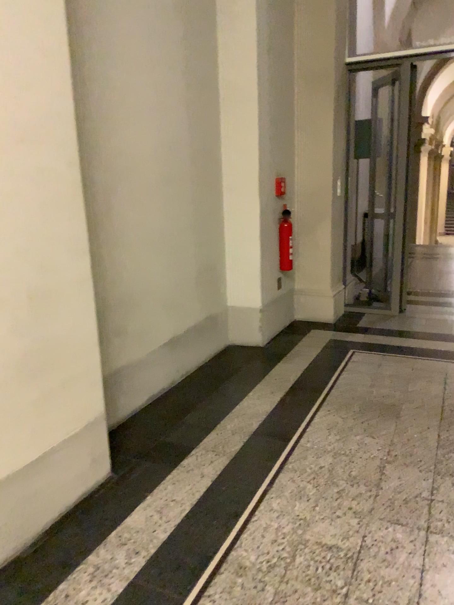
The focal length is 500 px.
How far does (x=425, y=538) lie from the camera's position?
174 cm

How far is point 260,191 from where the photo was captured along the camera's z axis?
3613 mm

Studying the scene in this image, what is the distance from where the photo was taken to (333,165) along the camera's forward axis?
14.0ft

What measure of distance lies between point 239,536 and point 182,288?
174cm

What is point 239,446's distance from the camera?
239 cm

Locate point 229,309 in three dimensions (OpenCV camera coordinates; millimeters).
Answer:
(26, 105, 3812)

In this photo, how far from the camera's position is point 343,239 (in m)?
4.60

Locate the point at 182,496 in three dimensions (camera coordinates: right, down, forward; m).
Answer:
(-0.18, 0.81, 2.02)

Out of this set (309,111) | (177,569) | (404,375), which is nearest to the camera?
(177,569)

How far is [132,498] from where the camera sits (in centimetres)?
201

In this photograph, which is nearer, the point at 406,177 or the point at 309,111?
the point at 309,111

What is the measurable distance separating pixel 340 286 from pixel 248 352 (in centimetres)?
122

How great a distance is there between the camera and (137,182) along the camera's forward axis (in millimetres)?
2674

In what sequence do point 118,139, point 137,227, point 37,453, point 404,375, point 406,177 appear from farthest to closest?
point 406,177 > point 404,375 > point 137,227 > point 118,139 > point 37,453

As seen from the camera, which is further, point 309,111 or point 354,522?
point 309,111

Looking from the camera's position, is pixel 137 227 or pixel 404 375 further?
pixel 404 375

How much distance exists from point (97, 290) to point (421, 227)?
3.10m

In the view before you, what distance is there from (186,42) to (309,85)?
1.40m

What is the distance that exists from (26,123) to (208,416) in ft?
5.63

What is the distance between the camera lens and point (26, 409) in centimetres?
174

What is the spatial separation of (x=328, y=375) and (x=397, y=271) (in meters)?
1.83

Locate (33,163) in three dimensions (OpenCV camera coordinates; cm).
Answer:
(-65, -45, 169)

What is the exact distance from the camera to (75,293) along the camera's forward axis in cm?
193
